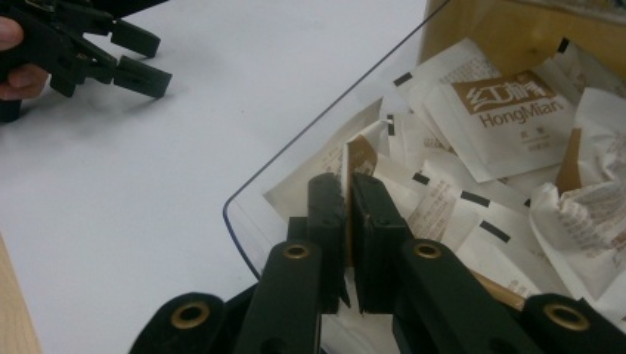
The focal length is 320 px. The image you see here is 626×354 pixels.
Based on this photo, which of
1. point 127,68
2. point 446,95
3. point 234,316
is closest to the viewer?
point 234,316

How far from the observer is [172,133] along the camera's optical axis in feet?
0.799

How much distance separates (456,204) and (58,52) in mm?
271

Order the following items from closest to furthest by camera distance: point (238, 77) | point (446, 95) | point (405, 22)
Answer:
point (446, 95) < point (238, 77) < point (405, 22)

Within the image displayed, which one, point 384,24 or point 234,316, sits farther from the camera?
point 384,24

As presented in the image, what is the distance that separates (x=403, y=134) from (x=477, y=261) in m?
0.060

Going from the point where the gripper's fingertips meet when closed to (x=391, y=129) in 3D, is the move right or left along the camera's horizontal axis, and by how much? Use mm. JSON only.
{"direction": "right", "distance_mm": 27}

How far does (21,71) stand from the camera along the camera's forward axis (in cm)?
24.6

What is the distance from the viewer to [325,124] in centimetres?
13.5

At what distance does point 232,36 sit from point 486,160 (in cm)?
30.3

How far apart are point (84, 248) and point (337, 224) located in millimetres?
175

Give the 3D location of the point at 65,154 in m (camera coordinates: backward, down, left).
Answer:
(-0.239, -0.017, 0.185)

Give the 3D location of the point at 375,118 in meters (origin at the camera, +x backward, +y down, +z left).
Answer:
(-0.143, -0.026, -0.028)

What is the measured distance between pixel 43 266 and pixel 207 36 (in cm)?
26.9

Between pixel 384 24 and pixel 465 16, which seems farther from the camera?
pixel 384 24

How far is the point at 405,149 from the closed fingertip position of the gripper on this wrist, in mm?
44

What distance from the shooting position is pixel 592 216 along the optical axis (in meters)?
0.098

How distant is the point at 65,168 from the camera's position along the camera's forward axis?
22.8cm

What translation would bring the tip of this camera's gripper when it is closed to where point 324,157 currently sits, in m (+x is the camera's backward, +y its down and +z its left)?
(-0.026, -0.015, 0.004)

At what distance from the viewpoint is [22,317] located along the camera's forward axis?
161 mm

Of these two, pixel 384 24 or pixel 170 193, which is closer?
pixel 170 193

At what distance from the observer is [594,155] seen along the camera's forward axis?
94 millimetres

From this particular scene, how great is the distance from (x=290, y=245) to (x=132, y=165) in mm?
195

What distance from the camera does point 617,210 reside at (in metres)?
0.096

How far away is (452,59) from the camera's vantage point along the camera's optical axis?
154mm

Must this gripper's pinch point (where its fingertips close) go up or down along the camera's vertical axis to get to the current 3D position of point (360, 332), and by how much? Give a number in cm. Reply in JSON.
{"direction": "down", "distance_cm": 4.2}

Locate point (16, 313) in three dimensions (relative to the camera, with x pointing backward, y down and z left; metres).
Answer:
(-0.163, 0.070, 0.150)
